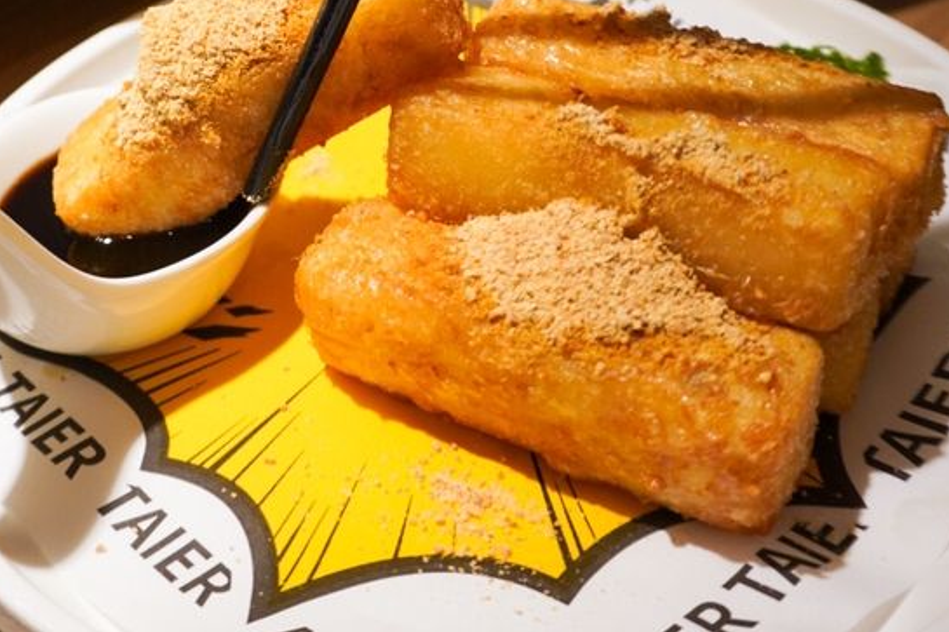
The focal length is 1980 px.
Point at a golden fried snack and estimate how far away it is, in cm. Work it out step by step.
Location: (568, 352)
Opposite edges: (307, 253), (808, 441)
Apparent span = √((808 - 307)² + (441 - 253)²) = 535 px
Real span ≈ 10.0 cm
Distance = focal length · real span / apparent span = 1980 · 10.0 / 535 = 37.0 cm
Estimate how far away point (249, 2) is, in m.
0.415
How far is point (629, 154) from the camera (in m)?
0.387
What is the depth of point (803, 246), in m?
0.370
